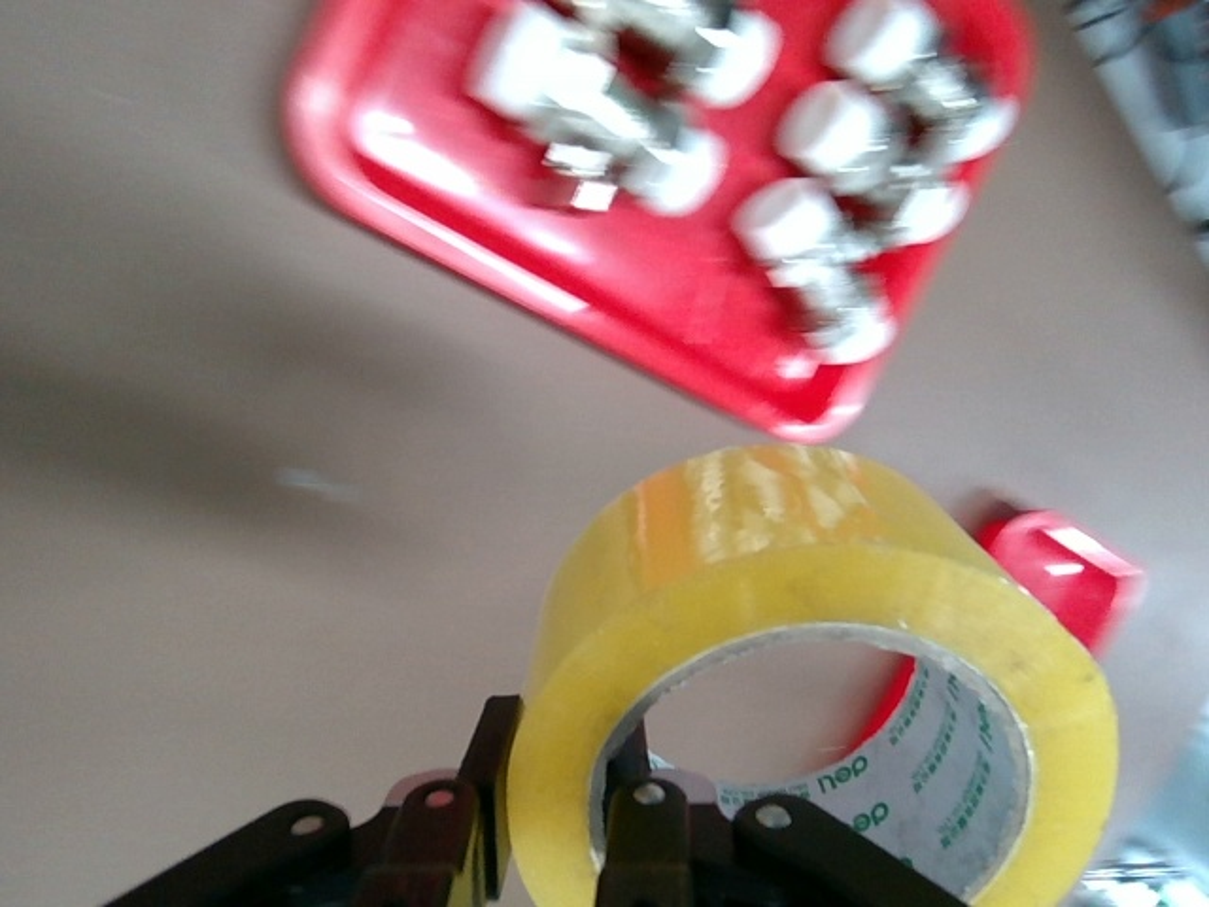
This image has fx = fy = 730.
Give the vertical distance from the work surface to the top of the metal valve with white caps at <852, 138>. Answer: approx. 5.4 centimetres
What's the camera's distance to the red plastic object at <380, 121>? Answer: approx. 29.8 centimetres
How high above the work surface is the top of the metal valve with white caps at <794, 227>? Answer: approx. 5.3 centimetres
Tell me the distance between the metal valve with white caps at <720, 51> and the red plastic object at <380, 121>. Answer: approx. 14.6 centimetres
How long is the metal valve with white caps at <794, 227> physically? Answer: approx. 11.2 centimetres
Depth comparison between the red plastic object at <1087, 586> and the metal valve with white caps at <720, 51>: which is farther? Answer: the red plastic object
